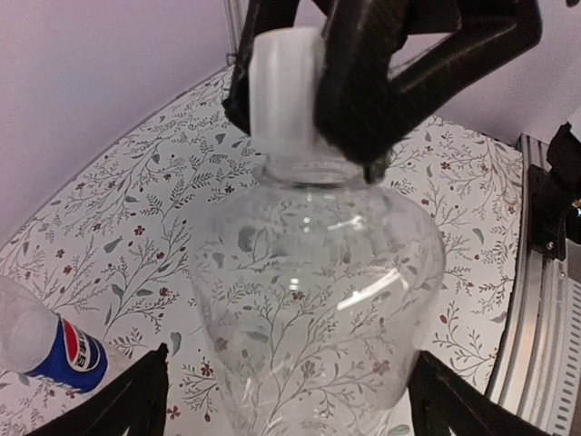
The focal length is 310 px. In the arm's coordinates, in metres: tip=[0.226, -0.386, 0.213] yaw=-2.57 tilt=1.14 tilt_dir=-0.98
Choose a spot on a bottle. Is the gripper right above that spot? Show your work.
Bottle: at (41, 344)
Spot straight below the gripper: (296, 410)
Offset right in the image ≈ -0.170 m
Offset up in the image ≈ 0.009 m
Image right, in the arm's axes = (cos(yaw), sin(yaw)) = (cos(-2.57), sin(-2.57)) = (-0.841, -0.541)
Image up, in the arm's axes = (-sin(yaw), cos(yaw)) = (0.541, -0.841)
Move = offset right · image right + offset up · image up = -0.170 · (-0.841, -0.541) + 0.009 · (0.541, -0.841) = (0.148, 0.084) m
New position = tip + move = (0.226, -0.386) + (0.148, 0.084) = (0.374, -0.302) m
Length of the move = √(0.148² + 0.084²) = 0.170 m
Lined up (within 0.02 m)? 0.170 ≥ 0.02, so no
